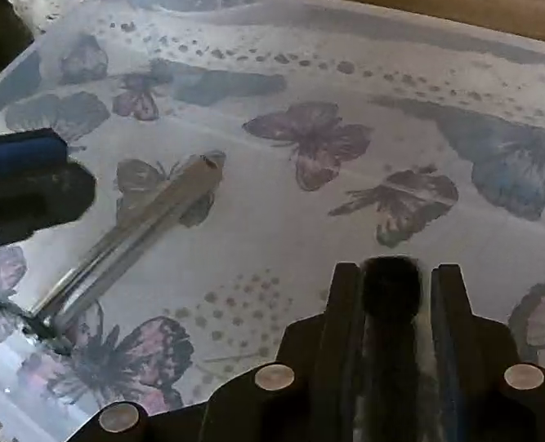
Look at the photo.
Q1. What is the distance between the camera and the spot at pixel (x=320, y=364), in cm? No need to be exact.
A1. 9 cm

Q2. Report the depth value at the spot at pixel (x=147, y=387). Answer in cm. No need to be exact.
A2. 17 cm

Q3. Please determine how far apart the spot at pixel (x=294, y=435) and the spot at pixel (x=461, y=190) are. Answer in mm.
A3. 142 mm

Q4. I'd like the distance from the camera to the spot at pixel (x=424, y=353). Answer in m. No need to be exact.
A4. 0.14 m

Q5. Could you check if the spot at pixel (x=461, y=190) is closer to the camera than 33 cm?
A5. yes

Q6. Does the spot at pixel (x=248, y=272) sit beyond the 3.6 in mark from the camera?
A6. yes

